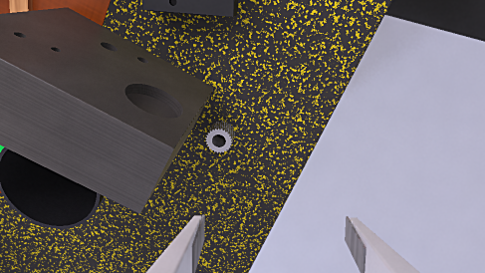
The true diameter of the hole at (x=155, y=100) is 0.048 m.
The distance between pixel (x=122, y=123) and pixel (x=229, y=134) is 0.148 m.
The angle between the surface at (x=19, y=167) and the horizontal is 83°.
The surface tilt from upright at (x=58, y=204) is 8°.
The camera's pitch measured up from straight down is 25°.
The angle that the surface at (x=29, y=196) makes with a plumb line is 8°.
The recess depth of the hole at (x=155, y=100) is 0.010 m.
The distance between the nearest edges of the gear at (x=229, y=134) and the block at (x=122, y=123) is 0.017 m.
